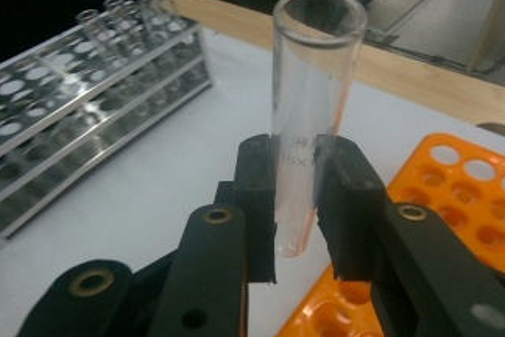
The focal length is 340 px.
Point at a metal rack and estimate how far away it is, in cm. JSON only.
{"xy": [33, 125], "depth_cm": 24.2}
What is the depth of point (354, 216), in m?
0.078
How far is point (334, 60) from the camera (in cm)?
6.3
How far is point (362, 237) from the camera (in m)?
0.080
